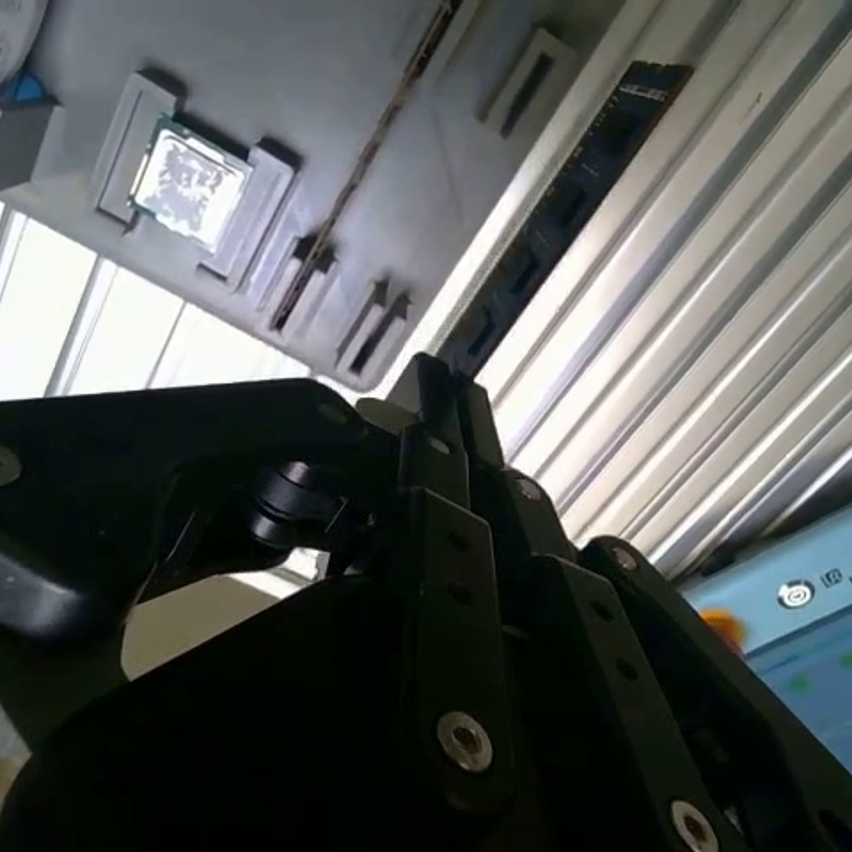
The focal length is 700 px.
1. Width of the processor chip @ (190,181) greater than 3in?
no
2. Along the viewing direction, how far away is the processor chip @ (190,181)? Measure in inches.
10.3
